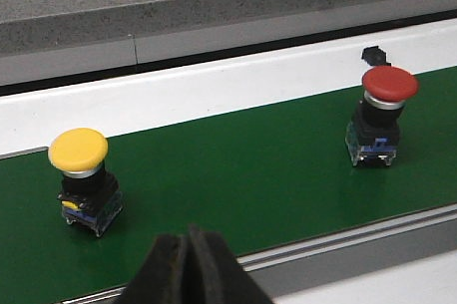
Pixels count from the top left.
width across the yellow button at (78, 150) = 0.037 meters
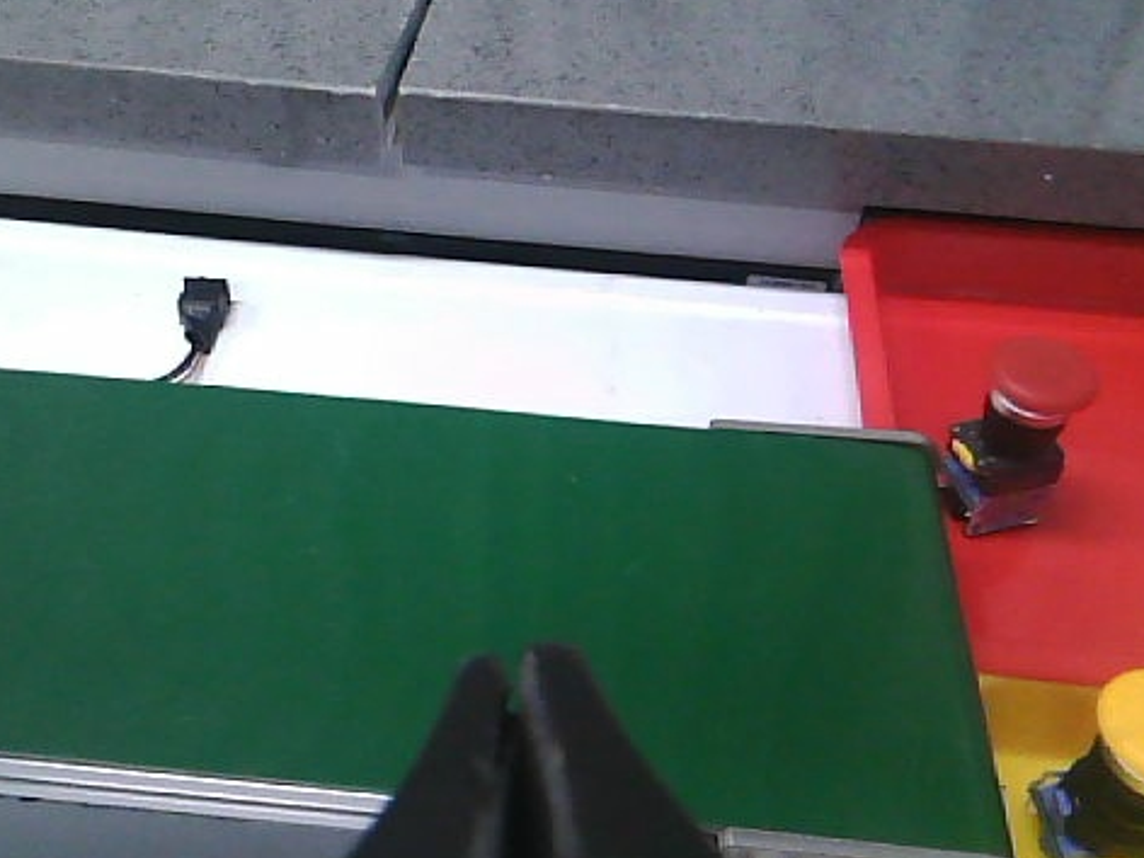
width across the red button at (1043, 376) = 0.037 meters
